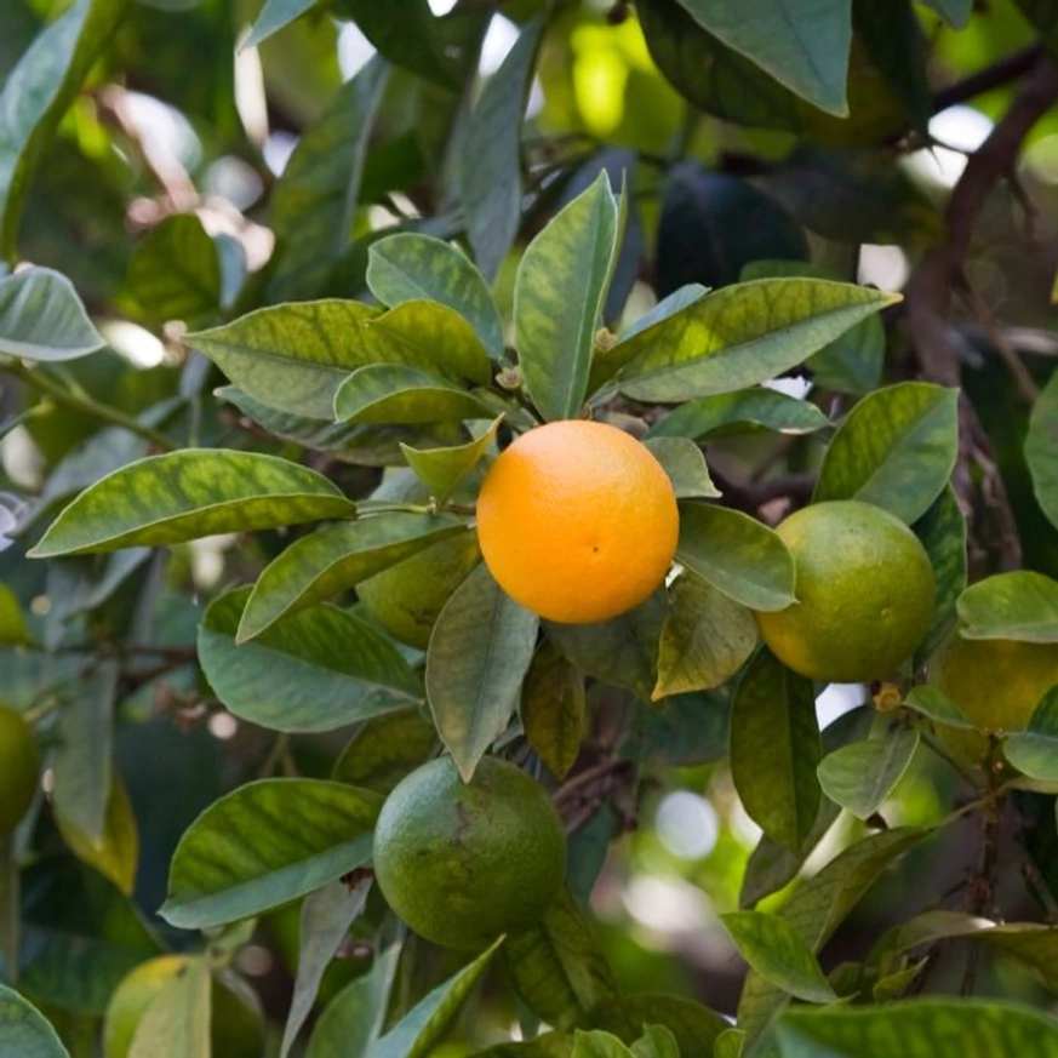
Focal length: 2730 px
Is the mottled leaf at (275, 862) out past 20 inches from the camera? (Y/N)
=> Y
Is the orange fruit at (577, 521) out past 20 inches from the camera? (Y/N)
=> Y
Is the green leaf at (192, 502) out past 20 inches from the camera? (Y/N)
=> Y
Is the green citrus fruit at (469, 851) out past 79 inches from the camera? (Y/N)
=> N
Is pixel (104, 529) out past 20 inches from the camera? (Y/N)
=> Y
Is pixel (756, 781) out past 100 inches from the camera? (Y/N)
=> N
